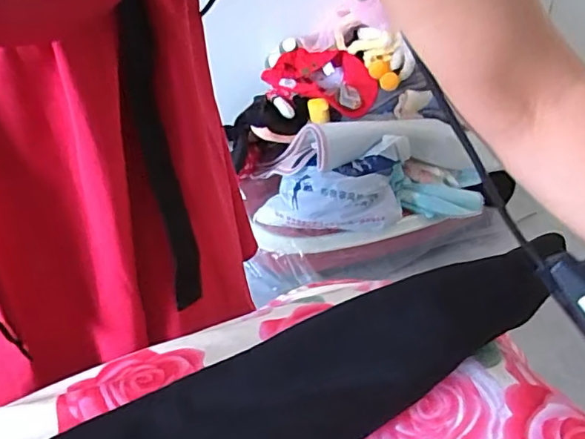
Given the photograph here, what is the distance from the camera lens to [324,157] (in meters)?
1.120

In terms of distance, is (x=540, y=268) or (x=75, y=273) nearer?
(x=540, y=268)

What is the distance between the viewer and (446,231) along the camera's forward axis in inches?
53.42

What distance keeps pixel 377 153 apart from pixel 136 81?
78.4 cm

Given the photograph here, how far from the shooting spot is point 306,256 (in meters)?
1.217

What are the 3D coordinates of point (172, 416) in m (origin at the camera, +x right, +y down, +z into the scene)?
(-0.080, 0.132, 0.367)

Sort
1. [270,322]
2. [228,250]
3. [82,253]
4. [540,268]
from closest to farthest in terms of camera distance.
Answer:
[540,268], [270,322], [82,253], [228,250]

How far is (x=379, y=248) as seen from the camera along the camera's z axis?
51.69 inches

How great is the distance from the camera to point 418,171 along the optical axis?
4.302 feet

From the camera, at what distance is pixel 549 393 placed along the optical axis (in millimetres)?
409

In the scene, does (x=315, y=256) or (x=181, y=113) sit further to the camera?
(x=315, y=256)

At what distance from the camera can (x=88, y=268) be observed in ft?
1.737

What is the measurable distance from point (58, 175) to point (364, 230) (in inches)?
32.29

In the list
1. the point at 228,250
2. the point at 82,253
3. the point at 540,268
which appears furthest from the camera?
the point at 228,250

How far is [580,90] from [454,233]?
3.607 ft

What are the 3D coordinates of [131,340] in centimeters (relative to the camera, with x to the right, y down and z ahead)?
(-16.2, 12.2, 55.2)

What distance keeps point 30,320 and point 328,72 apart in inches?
37.92

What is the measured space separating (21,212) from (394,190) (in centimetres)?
92.3

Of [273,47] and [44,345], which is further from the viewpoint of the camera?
[273,47]

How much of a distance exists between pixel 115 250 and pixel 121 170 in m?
0.076

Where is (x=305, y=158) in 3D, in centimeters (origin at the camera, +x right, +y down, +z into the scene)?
(2.9, -13.2, 117.8)

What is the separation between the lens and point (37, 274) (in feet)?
1.641

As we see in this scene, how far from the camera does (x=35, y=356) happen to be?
0.525 meters
